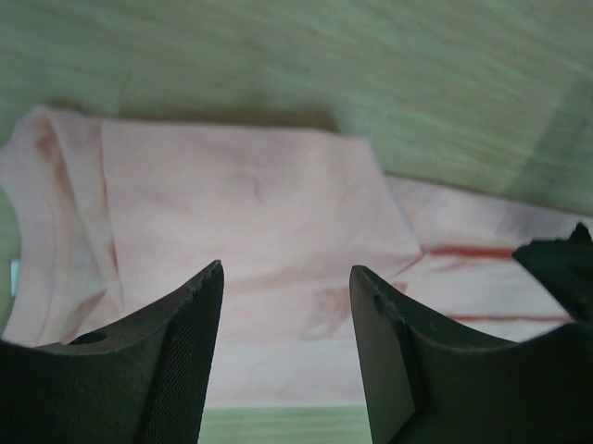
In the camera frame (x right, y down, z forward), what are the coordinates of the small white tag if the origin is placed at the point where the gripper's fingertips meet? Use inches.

(-6.5, 0.2, 2.6)

